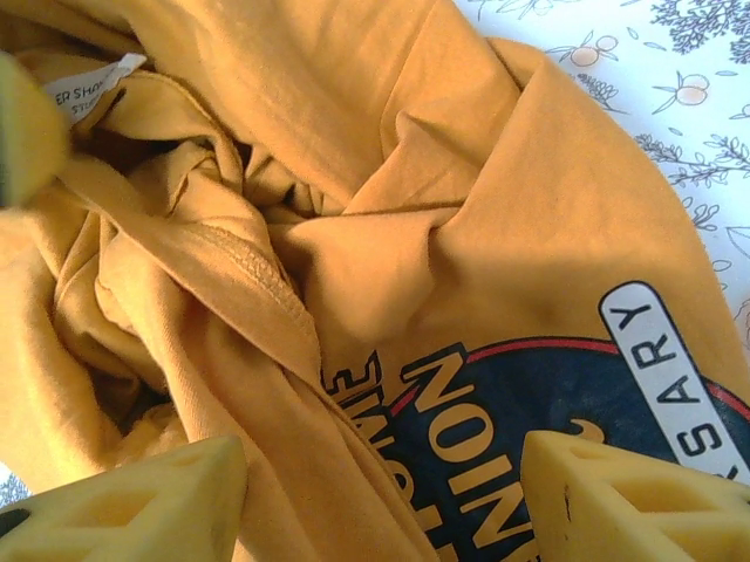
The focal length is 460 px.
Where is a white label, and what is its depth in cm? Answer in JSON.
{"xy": [639, 322], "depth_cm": 14.7}
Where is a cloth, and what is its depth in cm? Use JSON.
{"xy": [349, 225], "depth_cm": 14.0}
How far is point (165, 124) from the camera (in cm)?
15.1
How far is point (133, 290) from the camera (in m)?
0.131
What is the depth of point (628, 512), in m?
0.061
